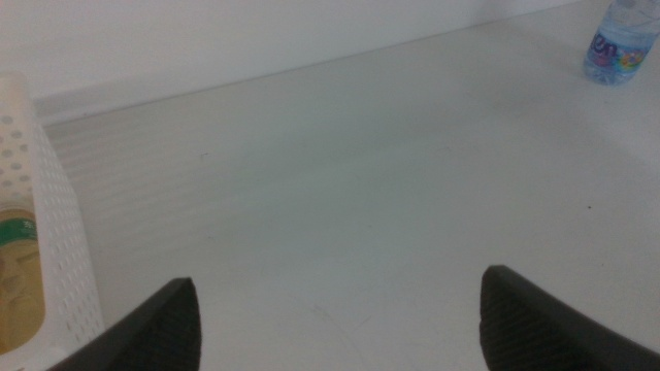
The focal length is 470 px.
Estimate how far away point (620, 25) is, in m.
0.548
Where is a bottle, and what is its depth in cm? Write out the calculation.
Position in the image: (629, 29)
Edge pixels: (599, 26), (648, 51)
Size in pixels = sqrt((648 - 599)^2 + (51 - 26)^2) = 55 px
Physical size ≈ 6.3 cm
Distance from the camera = focal length * physical size / size in pixels = 470 * 6.3 / 55 = 53.8 cm
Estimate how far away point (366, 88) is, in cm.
60.0
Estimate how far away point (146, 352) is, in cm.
8.7
